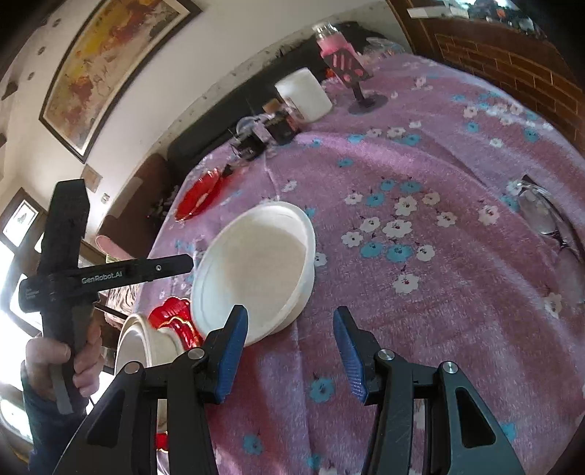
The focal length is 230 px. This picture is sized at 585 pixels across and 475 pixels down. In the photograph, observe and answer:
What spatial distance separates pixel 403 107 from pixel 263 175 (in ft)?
0.931

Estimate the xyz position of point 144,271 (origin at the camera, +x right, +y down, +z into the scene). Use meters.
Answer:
(-0.119, 0.016, 0.157)

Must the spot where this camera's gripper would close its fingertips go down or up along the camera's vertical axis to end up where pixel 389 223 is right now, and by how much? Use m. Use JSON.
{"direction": "up", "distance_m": 0.065}

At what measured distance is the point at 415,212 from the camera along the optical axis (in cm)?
19.3

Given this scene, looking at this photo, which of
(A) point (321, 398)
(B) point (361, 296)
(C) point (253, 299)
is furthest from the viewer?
(C) point (253, 299)

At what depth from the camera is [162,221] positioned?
1391 millimetres

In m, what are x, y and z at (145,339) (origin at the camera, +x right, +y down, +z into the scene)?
(-0.142, 0.086, 0.177)

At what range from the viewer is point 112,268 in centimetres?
12.7

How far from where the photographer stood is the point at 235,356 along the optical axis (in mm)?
93

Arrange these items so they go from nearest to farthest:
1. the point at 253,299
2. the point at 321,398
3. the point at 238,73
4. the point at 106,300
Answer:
the point at 321,398 < the point at 253,299 < the point at 238,73 < the point at 106,300

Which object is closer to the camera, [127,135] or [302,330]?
[302,330]

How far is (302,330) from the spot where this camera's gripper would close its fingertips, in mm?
77

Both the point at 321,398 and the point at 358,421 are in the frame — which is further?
the point at 321,398

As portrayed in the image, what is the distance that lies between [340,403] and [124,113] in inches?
91.29

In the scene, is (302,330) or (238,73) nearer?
(302,330)

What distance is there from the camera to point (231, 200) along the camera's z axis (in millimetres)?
420

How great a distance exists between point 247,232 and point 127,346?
0.711 feet

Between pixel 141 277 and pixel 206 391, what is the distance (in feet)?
0.426

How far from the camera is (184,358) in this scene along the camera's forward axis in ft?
0.236

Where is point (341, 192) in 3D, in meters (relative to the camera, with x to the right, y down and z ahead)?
(0.064, -0.073, 0.265)

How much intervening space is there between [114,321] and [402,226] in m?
2.827

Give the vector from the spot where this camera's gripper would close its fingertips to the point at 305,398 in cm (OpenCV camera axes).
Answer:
(1.3, 8.5, 3.0)

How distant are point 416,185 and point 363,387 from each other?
0.215 metres

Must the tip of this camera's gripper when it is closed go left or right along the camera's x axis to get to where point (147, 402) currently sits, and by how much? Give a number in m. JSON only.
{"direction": "left", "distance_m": 0.052}

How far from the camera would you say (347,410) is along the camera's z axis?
0.136 meters

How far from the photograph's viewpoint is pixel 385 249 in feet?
0.635

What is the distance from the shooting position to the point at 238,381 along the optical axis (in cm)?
20.1
